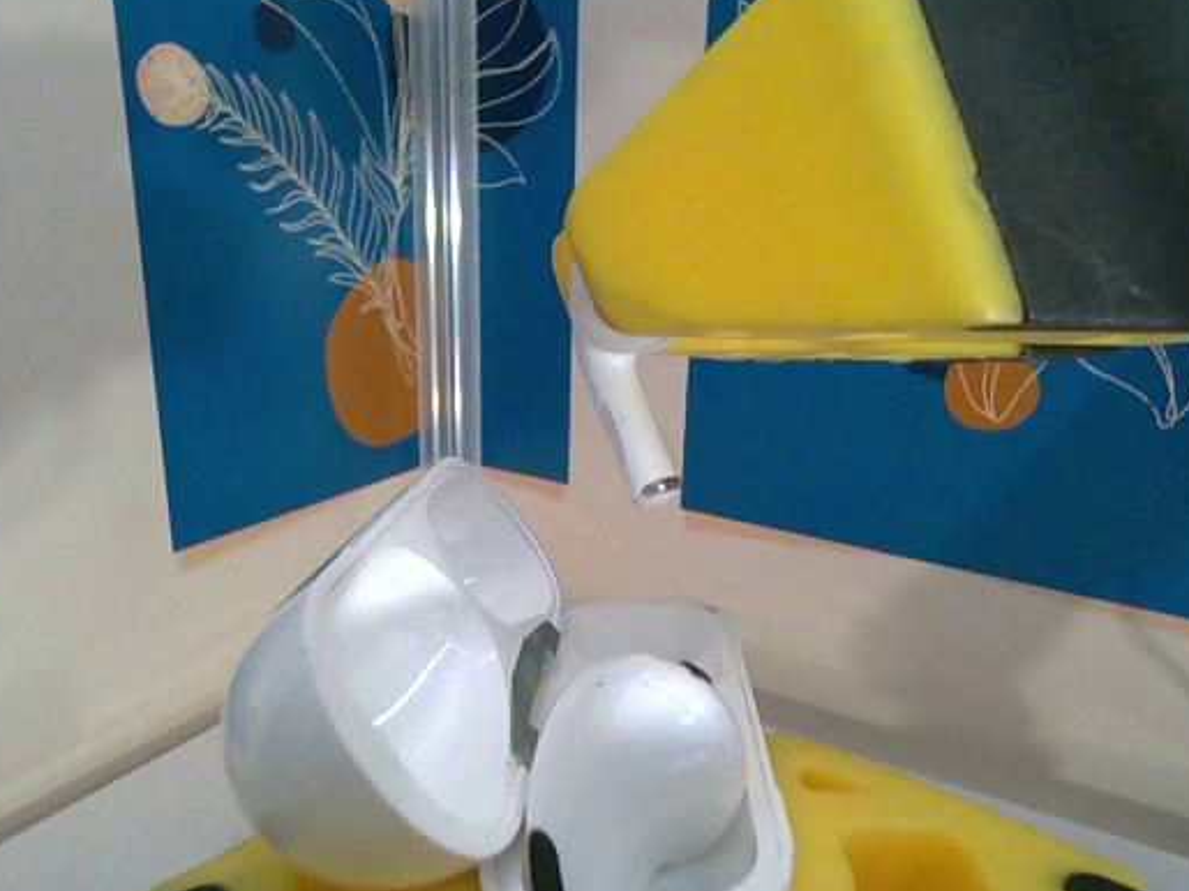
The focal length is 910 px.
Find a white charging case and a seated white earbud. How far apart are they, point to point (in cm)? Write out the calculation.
White charging case: at (395, 689), depth ≈ 6.0 cm
Seated white earbud: at (638, 783), depth ≈ 5.9 cm
Difference across the image ≈ 1.7 cm
Depth difference = 6.0 − 5.9 = 0.1 cm
Straight-line distance = √(difference across the image² + depth difference²) = √(1.7² + 0.1²) = 1.7 cm
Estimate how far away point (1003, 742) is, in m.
0.66
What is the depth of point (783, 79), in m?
0.07
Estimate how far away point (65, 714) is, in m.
0.58
